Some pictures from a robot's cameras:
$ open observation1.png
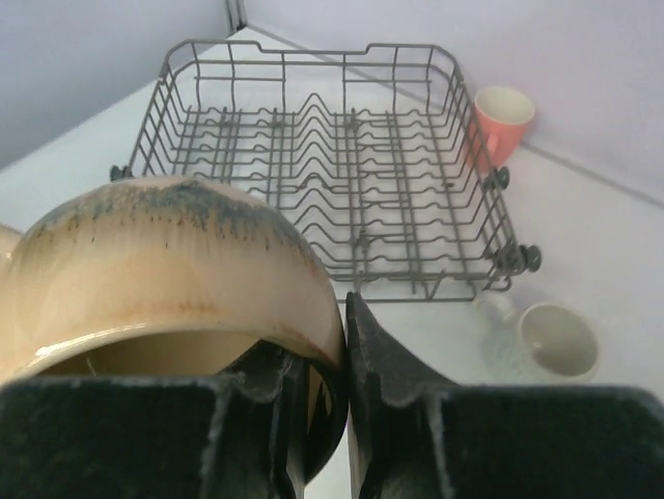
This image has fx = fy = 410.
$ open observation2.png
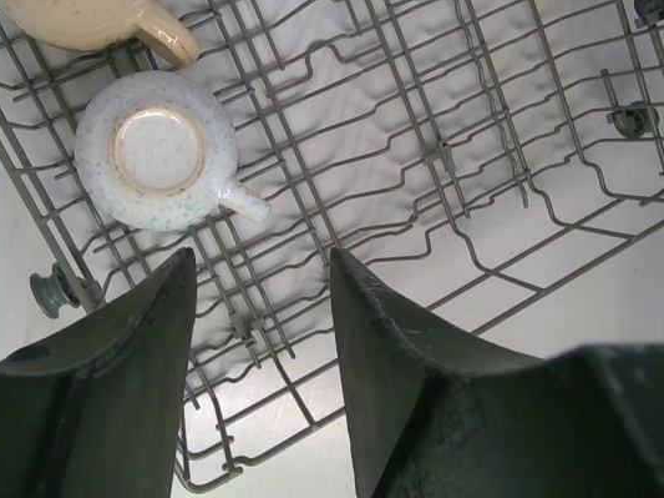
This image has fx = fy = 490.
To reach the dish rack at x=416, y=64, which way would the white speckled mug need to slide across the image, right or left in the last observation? right
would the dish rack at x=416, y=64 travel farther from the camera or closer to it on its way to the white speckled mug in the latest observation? closer
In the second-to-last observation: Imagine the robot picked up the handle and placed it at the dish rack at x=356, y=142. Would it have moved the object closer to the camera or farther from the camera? farther
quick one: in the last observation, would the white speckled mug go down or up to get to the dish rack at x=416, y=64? up
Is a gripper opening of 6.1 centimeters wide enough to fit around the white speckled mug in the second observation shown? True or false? false
